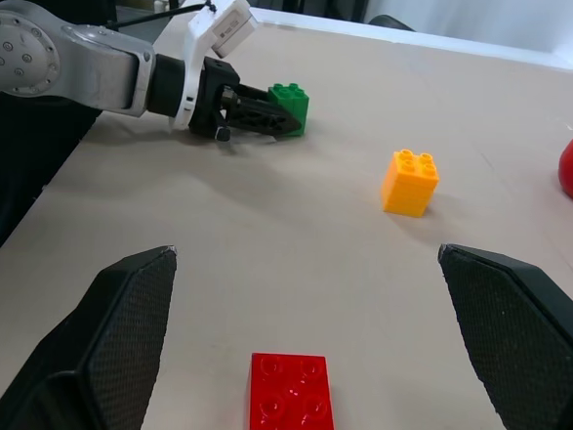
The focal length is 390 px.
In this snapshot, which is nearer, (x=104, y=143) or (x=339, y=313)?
(x=339, y=313)

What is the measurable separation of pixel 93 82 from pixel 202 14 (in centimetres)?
10.3

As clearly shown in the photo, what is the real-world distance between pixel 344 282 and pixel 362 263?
2.4 cm

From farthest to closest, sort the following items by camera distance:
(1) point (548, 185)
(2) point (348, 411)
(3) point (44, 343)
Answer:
(1) point (548, 185)
(2) point (348, 411)
(3) point (44, 343)

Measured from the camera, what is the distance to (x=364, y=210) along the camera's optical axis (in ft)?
0.997

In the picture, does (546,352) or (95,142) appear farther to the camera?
(95,142)

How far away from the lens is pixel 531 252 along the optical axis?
0.975 ft

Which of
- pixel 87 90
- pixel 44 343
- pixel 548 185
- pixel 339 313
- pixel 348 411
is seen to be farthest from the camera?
pixel 548 185

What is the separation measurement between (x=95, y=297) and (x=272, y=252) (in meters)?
0.185

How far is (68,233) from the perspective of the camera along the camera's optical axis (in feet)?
0.781

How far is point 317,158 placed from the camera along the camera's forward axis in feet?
1.158

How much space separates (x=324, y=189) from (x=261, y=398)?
197 mm

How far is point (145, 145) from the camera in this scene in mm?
326

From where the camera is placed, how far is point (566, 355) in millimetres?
62

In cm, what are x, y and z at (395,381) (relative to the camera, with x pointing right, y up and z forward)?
(5.5, -8.3, 19.3)

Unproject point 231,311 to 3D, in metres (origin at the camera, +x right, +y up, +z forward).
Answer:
(-0.030, -0.053, 0.212)

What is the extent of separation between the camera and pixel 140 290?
76mm

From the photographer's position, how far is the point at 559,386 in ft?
0.206

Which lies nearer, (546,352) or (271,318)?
(546,352)

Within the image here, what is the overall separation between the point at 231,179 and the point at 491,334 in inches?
9.80

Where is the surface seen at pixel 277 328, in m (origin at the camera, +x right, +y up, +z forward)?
(-0.005, -0.061, 0.208)

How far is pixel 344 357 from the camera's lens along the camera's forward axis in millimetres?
201

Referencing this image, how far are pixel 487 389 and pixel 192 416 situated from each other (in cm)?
12.9
